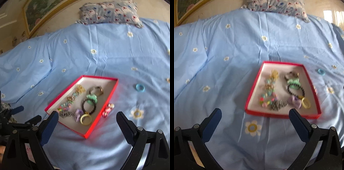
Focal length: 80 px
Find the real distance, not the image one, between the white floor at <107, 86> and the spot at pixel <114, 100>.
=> ~0.098 m.
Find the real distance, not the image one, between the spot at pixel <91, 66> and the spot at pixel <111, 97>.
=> ~0.361 m.
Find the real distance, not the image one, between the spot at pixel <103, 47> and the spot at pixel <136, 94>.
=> ~0.443 m.
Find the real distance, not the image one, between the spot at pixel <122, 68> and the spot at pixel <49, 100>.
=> ~0.447 m.
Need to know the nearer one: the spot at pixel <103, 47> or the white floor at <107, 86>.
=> The white floor at <107, 86>.
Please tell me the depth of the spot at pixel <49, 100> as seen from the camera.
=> ~0.377 m.
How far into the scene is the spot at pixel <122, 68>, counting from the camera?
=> ~0.445 m.
